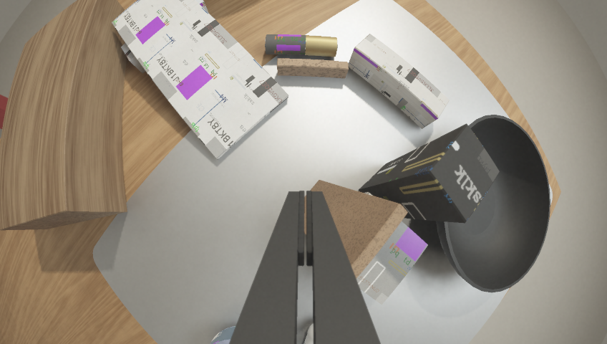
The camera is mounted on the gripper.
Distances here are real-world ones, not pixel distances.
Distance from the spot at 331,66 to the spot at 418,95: 8.4 cm
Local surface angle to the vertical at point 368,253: 73 degrees
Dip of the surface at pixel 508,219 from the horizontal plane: 36 degrees
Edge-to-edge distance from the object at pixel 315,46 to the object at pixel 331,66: 1.2 cm
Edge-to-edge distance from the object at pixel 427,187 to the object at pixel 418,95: 5.6 cm
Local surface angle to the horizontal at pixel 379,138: 0 degrees
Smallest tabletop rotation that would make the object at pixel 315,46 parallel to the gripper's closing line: 1 degree
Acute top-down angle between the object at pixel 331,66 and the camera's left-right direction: 1 degree
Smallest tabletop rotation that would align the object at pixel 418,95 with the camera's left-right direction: 41 degrees
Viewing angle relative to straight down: 8 degrees
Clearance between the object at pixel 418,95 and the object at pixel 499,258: 2.4 cm
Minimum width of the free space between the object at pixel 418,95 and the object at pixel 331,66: 0.7 cm
